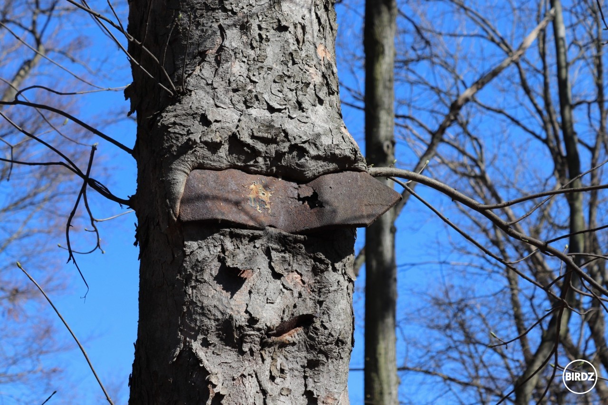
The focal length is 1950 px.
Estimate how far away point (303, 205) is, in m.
2.63
